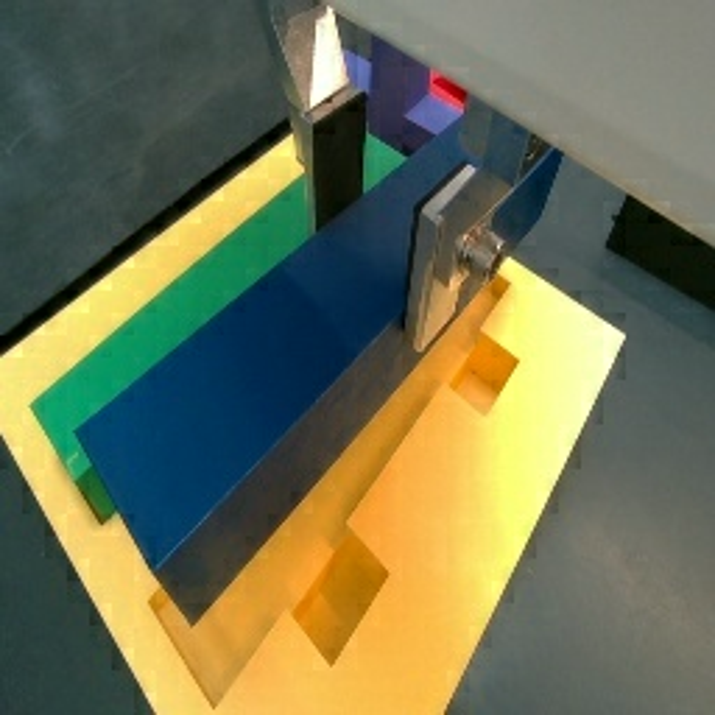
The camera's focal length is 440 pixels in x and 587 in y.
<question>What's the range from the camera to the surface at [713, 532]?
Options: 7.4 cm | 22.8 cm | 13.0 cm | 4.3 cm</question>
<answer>22.8 cm</answer>
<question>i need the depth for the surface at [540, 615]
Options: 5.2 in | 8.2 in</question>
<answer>8.2 in</answer>
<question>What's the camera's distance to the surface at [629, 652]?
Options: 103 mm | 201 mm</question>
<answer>201 mm</answer>
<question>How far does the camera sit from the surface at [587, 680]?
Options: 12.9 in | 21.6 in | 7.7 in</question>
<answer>7.7 in</answer>
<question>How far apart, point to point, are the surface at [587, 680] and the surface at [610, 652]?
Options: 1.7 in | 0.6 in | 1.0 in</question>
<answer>0.6 in</answer>
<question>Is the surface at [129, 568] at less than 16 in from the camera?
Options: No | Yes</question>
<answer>Yes</answer>
